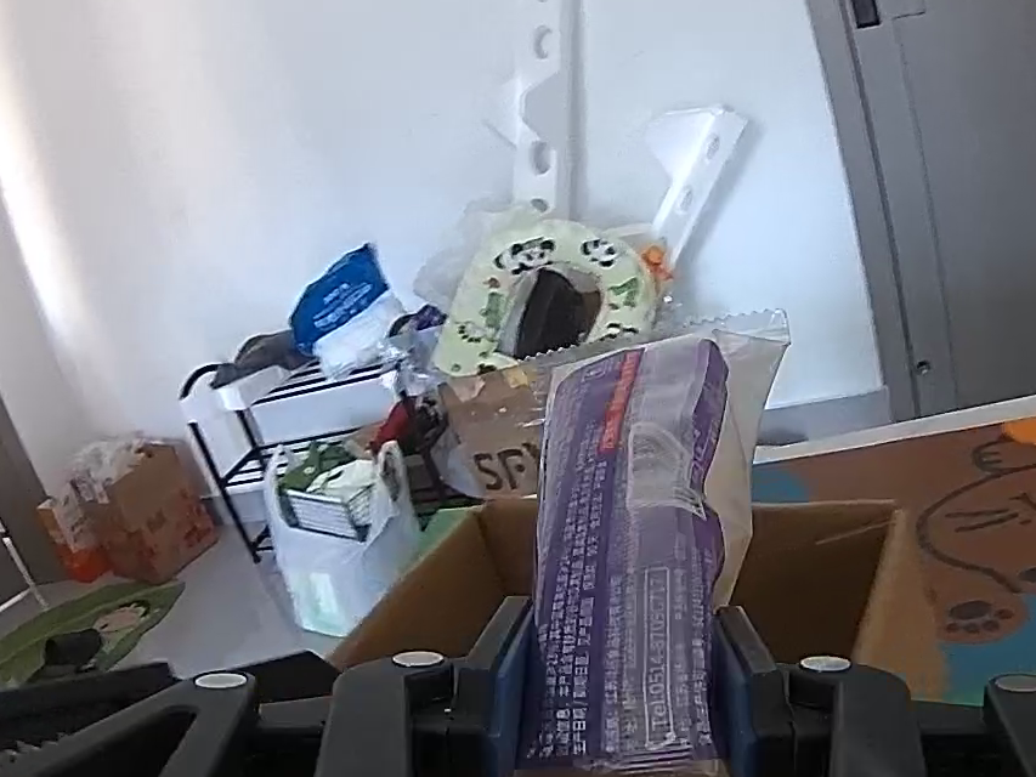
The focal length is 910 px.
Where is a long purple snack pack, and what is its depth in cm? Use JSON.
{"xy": [632, 533], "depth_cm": 13.3}
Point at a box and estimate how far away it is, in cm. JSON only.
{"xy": [153, 522], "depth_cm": 212.6}
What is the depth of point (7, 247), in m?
2.086
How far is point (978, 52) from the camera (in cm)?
156.6
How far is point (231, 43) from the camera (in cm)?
177.4
